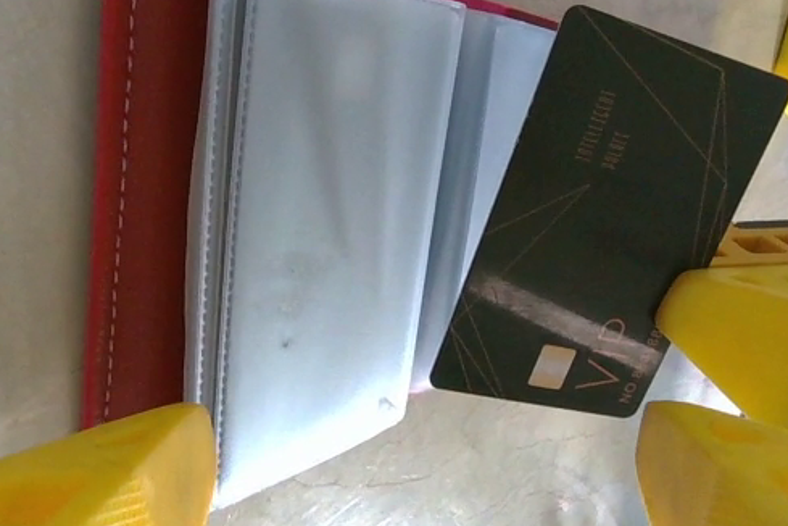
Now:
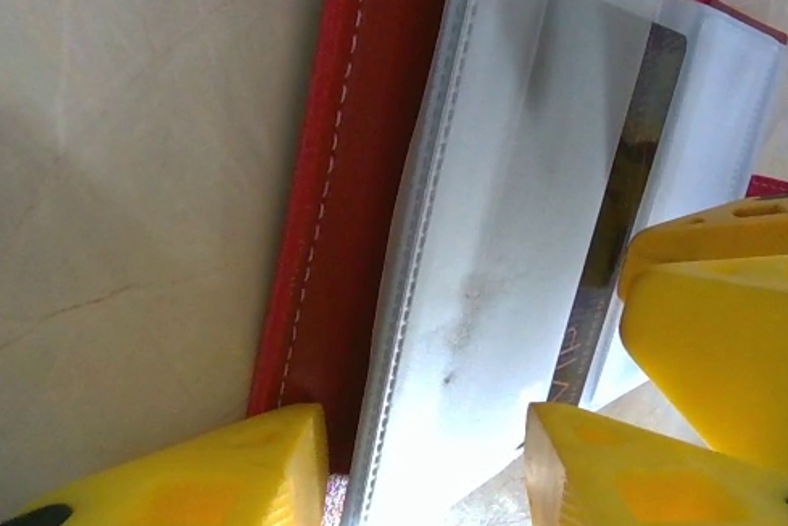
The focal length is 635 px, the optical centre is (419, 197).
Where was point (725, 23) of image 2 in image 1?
[524, 30]
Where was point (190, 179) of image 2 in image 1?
[25, 167]
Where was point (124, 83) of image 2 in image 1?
out of view
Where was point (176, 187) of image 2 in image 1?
[12, 174]
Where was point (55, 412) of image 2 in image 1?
out of view
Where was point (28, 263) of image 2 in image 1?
out of view
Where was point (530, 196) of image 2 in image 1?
[341, 175]
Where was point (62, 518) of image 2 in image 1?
on the gripper
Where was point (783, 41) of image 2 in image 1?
hidden
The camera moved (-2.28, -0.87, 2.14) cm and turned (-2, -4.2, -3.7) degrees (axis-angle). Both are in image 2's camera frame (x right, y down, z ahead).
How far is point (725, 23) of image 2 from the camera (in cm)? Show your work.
Same point in image 1: (524, 30)
Lens distortion: small
Without the rotation = (524, 30) rotated by (2, 4.2, 3.7) degrees = (585, 12)
Parallax in x = 585 - 725 = -140 px
Pixels from centre = 585 - 419 = 166 px
Depth = (focal length · move right - pixels from centre · move ahead) / parallax = (635 · (-2.28) - 166 · 2.14) / (-140) = (-1447.8 - 355.24) / (-140) = -1803.04 / (-140) = 12.9 cm
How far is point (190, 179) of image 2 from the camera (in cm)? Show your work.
Same point in image 1: (25, 167)
Lens distortion: small
Without the rotation = (25, 167) rotated by (2, 4.2, 3.7) degrees = (89, 123)
Parallax in x = 89 - 190 = -101 px
Pixels from centre = 89 - 419 = -330 px
Depth = (focal length · move right - pixels from centre · move ahead) / parallax = (635 · (-2.28) - (-330) · 2.14) / (-101) = (-1447.8 - (-706.2)) / (-101) = -741.6 / (-101) = 7.3 cm
